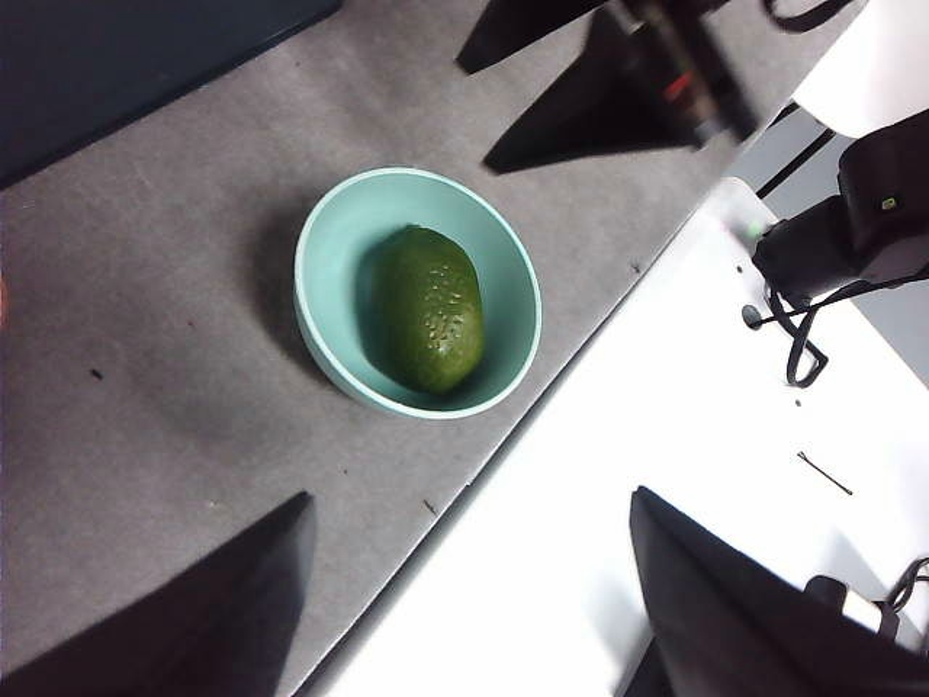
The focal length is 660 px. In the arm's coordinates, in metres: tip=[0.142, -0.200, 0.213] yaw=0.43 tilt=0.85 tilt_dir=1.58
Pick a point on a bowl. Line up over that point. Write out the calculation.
Bowl: at (379, 202)
Going straight down, the gripper lands at: (290, 580)
Offset right in the image: about 0.018 m
Offset up in the image: about 0.173 m
Image right, in the arm's axes = (cos(yaw), sin(yaw)) = (cos(0.43), sin(0.43)) = (0.909, 0.417)
Image up, in the arm's axes = (-sin(yaw), cos(yaw)) = (-0.417, 0.909)
Move = offset right * image right + offset up * image up = 0.018 * (0.909, 0.417) + 0.173 * (-0.417, 0.909) = (-0.056, 0.165) m
New position = tip + move = (0.142, -0.200) + (-0.056, 0.165) = (0.086, -0.035) m
Distance to move = sqrt((-0.056)^2 + 0.165^2) = 0.174 m
Already lined up (within 0.02 m)? 0.174 >= 0.02, so no
